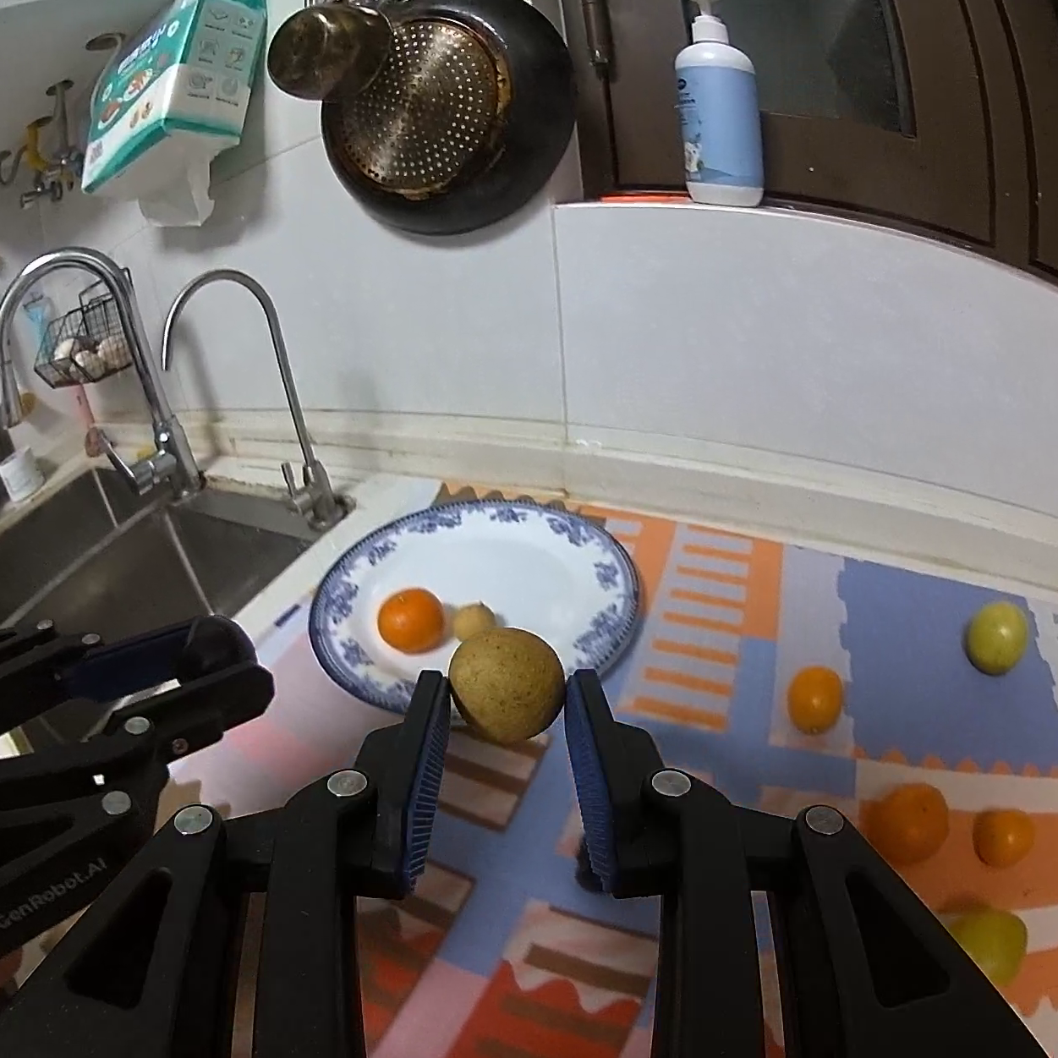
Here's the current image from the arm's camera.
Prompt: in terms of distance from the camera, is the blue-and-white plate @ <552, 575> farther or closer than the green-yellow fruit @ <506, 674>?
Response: Farther.

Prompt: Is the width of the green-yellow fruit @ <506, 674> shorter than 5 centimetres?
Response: Yes.

